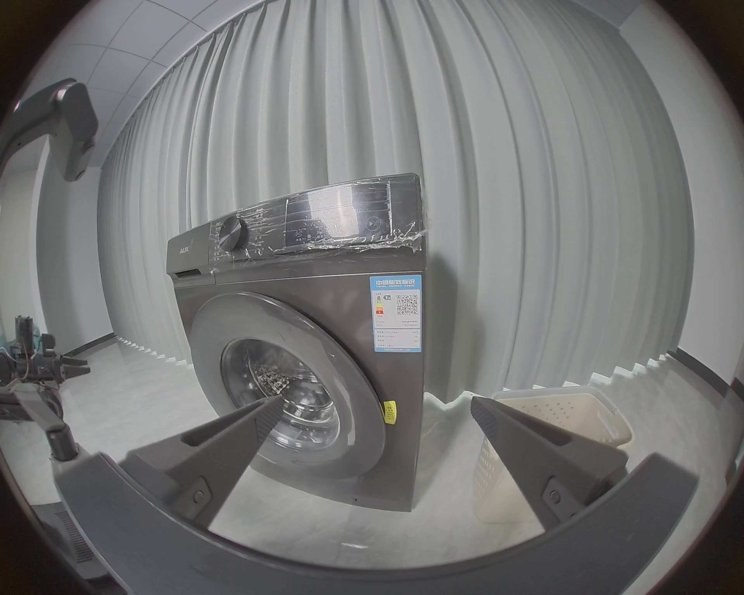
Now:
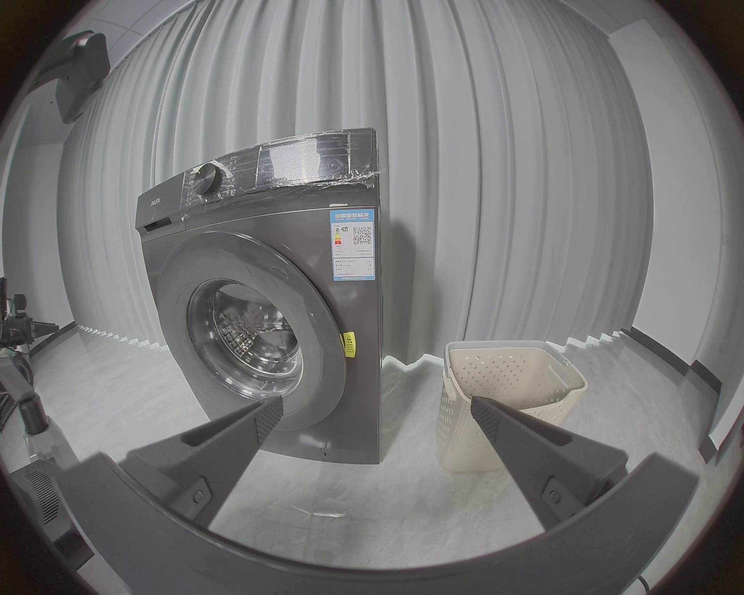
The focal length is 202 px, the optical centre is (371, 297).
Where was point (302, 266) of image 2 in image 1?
[340, 334]
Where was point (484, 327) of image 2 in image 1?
[529, 360]
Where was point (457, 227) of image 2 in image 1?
[500, 259]
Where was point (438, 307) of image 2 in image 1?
[480, 343]
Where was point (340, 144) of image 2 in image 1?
[378, 197]
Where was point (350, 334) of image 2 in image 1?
[391, 402]
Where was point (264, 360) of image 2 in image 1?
[300, 408]
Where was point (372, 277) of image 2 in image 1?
[418, 348]
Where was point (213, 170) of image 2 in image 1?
[238, 224]
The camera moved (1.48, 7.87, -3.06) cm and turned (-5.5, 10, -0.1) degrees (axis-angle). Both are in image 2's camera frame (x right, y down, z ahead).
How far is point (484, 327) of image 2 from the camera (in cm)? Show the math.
Same point in image 1: (529, 360)
Lens distortion: too large to triangulate
Depth ≈ 96.4 cm
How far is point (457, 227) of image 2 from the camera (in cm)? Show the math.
Same point in image 1: (500, 259)
Lens distortion: too large to triangulate
Depth ≈ 81.7 cm
